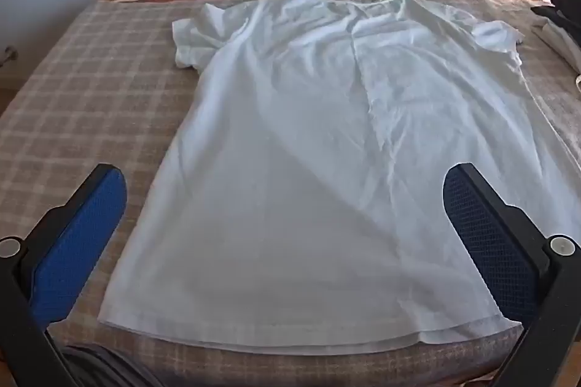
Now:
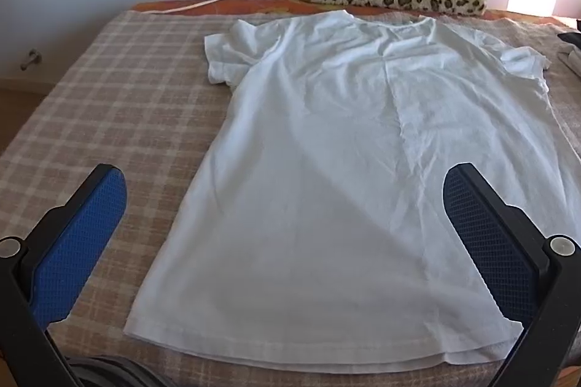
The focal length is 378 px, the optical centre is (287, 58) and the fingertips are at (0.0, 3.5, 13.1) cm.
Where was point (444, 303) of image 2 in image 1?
[418, 281]
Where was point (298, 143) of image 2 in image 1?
[266, 124]
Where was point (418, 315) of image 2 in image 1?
[392, 294]
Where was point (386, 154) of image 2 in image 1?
[355, 132]
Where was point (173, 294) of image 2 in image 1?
[145, 280]
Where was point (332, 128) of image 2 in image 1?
[300, 107]
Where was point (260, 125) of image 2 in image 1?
[228, 107]
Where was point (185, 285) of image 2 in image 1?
[156, 270]
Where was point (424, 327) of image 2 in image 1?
[398, 305]
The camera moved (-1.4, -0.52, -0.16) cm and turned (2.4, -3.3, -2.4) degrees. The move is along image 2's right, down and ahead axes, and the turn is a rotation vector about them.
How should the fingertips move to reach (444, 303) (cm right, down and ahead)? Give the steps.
Same point in image 1: (418, 281)
Lens distortion: too large to triangulate
Depth by eye ~ 20.6 cm
Right of the camera ~ 11.0 cm
Down from the camera ~ 17.2 cm
Offset = (right, down, depth) - fingertips = (11.0, 17.2, 20.6) - (0.0, 3.5, 13.1) = (11.0, 13.7, 7.5) cm
Between the fingers? no
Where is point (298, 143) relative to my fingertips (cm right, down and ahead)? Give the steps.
Same point in image 1: (266, 124)
Lens distortion: too large to triangulate
Depth by eye ~ 36.5 cm
Right of the camera ~ 1.2 cm
Down from the camera ~ 8.4 cm
Offset = (right, down, depth) - fingertips = (1.2, 8.4, 36.5) - (0.0, 3.5, 13.1) = (1.2, 4.9, 23.4) cm
Between the fingers? no
